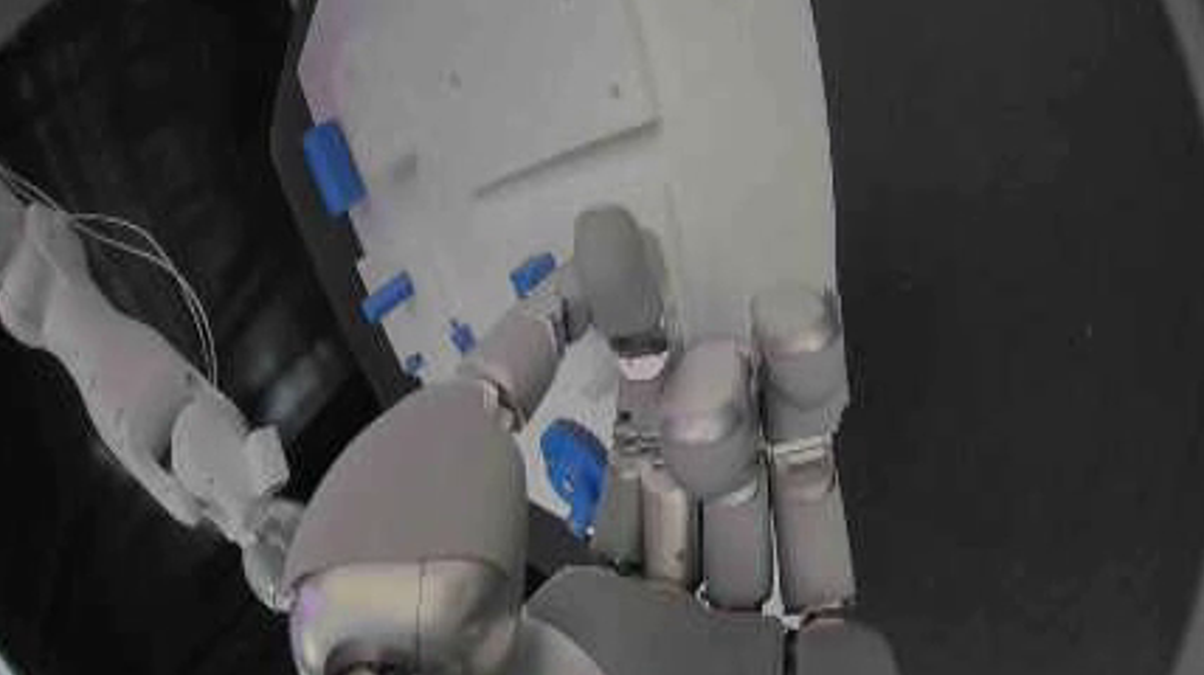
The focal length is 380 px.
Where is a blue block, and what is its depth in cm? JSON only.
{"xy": [333, 167], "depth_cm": 23.5}
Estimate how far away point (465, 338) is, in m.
0.25
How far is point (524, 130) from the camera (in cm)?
13.4
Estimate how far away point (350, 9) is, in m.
0.17
